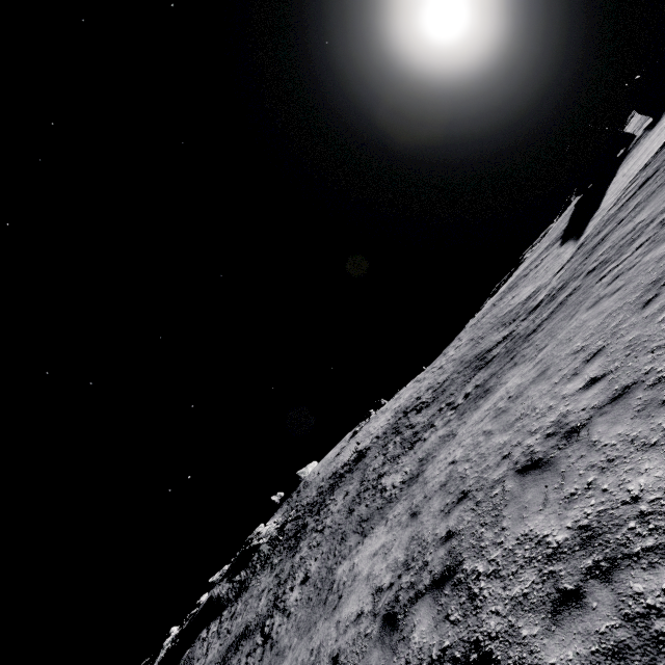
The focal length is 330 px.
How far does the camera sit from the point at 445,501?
27.9ft

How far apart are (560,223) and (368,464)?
125 ft

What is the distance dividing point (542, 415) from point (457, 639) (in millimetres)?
4443

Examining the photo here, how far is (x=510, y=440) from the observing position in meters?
7.50

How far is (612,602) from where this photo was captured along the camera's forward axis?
9.22 ft

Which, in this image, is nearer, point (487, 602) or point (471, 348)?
point (487, 602)

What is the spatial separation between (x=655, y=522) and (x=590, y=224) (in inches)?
962

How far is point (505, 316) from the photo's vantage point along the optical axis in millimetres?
25156

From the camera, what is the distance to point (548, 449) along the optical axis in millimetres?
5711

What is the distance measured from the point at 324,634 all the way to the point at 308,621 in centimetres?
416

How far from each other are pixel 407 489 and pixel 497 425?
7.34 meters

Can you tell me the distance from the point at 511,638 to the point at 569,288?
13.2 meters

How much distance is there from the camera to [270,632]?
676 inches

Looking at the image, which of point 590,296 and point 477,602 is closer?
point 477,602

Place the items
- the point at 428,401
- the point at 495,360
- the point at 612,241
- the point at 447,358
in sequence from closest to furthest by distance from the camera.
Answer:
the point at 612,241 → the point at 495,360 → the point at 428,401 → the point at 447,358

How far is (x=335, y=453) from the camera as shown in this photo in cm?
5412

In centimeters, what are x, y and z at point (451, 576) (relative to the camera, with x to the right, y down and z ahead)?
(199, 407, 555)

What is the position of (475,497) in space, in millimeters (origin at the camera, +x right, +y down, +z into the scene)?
(2988, 3444, 6953)

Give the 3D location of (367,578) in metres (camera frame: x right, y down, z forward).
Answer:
(1.07, 7.52, 10.18)

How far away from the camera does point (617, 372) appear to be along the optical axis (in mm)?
5508

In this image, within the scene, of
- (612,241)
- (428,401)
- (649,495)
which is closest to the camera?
(649,495)

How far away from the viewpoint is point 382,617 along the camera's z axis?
6895 millimetres

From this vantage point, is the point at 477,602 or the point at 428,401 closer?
the point at 477,602
